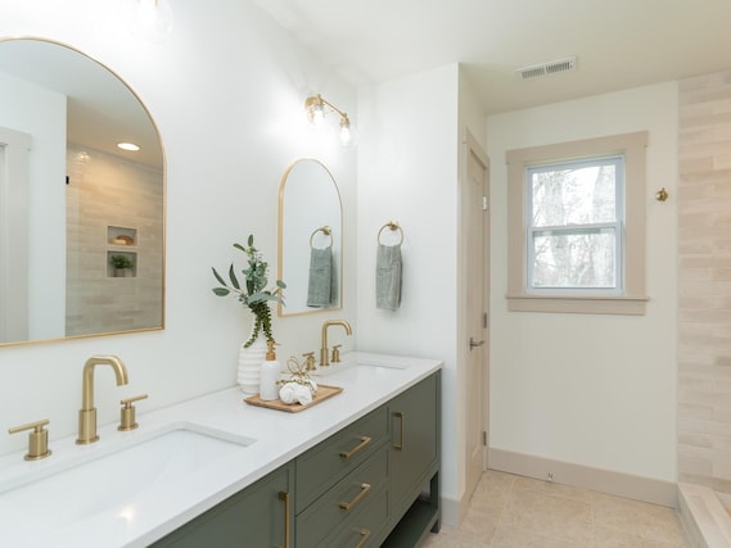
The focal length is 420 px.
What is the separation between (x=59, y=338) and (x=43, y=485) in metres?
0.38

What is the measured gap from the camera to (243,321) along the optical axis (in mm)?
1735

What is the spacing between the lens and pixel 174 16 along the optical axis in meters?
1.47

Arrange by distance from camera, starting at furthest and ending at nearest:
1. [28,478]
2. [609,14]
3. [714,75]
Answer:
[714,75] > [609,14] > [28,478]

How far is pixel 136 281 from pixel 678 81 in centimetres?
308

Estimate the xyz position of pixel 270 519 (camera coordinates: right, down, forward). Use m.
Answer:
(-0.23, 0.60, 1.03)

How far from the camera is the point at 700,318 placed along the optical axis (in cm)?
243

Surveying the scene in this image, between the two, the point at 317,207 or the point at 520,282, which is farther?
the point at 520,282

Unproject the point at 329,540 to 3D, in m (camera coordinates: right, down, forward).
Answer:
(-0.11, 0.80, 1.25)

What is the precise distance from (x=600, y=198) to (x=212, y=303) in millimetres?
2519

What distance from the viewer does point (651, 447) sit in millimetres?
2543

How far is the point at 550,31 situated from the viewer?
201cm

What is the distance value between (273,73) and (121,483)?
1687mm

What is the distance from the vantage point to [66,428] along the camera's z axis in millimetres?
1161

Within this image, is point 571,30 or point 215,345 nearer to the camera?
point 215,345

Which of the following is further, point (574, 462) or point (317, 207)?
point (574, 462)

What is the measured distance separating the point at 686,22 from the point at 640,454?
2392 millimetres

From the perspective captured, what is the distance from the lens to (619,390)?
2.64m

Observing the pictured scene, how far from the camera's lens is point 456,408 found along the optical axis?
7.42ft

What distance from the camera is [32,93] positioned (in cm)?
112

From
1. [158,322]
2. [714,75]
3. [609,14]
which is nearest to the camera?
[158,322]

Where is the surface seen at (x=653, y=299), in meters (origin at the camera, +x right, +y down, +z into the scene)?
(1.77, 0.16, 2.55)

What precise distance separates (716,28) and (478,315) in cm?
188
